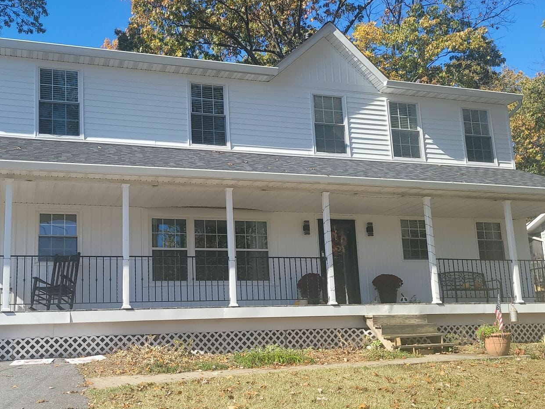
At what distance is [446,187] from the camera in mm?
13786

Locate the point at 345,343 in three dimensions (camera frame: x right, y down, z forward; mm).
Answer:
(1439, 2779, 12913)

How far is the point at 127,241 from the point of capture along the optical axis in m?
11.5

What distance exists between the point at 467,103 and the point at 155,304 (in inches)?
385

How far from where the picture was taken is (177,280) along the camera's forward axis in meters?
13.7

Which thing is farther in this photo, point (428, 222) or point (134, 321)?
point (428, 222)

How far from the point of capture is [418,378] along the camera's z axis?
901 cm

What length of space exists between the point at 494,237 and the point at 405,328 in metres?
5.69

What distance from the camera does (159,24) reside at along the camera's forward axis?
81.1 feet

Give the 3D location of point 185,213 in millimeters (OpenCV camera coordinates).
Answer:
(-1918, 205, 14051)

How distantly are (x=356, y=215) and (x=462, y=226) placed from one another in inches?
119

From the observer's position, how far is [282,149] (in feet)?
49.0

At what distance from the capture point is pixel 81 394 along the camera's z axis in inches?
311

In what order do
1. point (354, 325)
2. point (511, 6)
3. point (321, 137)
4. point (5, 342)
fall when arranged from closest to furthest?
1. point (5, 342)
2. point (354, 325)
3. point (321, 137)
4. point (511, 6)

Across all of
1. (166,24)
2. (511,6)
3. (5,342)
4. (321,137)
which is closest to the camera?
(5,342)

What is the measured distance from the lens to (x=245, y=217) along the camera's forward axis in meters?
14.6

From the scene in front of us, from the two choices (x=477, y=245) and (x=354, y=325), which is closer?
(x=354, y=325)

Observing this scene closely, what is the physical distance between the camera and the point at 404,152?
16.3m

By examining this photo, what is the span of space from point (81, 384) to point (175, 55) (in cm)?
1874

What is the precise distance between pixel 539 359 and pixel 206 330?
586 cm

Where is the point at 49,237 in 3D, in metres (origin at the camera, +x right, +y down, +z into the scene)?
(-4.58, 0.69, 12.84)

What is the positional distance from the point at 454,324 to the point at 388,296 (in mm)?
1588

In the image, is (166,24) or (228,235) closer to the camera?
(228,235)
